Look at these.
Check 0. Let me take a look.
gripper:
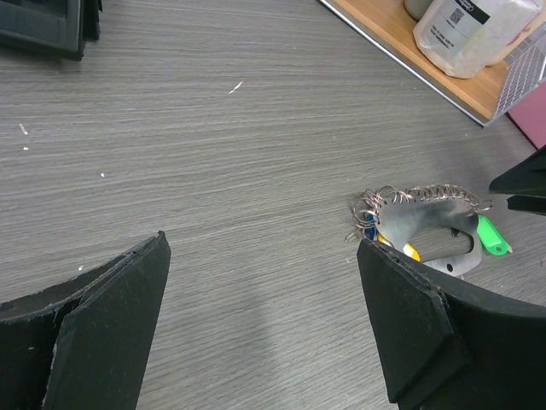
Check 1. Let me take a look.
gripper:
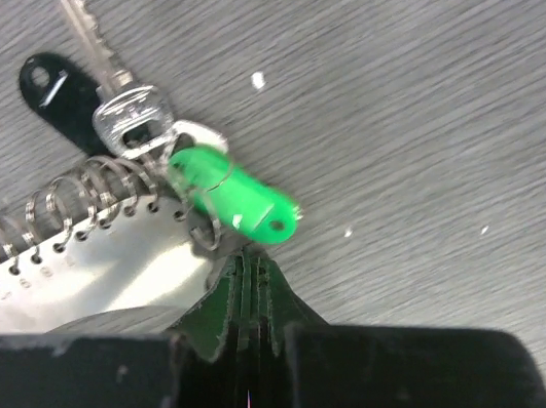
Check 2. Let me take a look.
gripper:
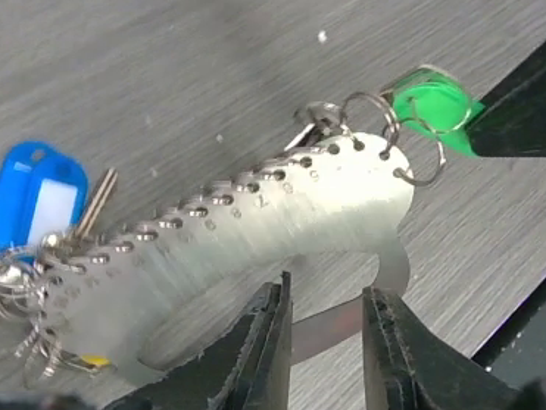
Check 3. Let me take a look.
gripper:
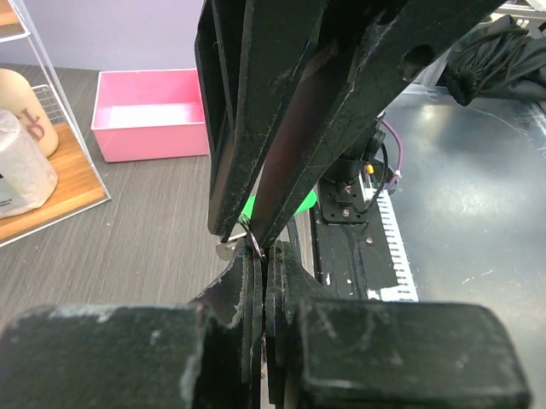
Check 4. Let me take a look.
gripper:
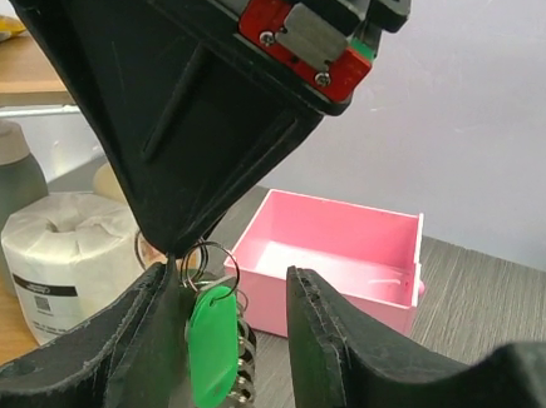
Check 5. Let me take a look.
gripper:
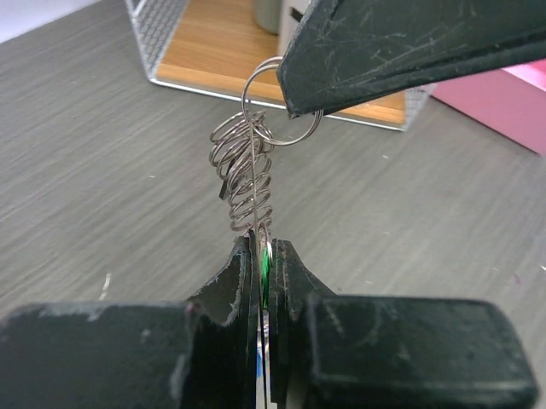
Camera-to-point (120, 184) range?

About 12.9 in.

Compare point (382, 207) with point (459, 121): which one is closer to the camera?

Point (382, 207).

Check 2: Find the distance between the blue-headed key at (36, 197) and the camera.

About 9.3 in.

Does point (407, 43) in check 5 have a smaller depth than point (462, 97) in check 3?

Yes.

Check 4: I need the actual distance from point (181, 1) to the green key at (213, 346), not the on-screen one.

About 4.1 in.

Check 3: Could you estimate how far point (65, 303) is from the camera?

About 15.7 in.

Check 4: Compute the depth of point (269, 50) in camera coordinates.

About 2.9 in.

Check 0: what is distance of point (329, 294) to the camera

About 10.6 in.

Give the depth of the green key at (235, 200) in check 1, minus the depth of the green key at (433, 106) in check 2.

-1.8 in.

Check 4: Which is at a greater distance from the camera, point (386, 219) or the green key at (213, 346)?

Point (386, 219).

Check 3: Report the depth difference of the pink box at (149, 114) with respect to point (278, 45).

About 20.9 in.

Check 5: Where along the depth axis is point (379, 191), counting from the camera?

About 13.9 in.

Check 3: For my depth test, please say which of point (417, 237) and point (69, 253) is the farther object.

Point (417, 237).

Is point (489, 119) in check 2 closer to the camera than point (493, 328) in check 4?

Yes.

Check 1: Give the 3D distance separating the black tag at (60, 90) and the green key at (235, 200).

About 2.7 in.

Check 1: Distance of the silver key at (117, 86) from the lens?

About 5.2 in.

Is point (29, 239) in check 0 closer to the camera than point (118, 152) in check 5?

Yes.

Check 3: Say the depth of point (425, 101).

About 28.3 in.

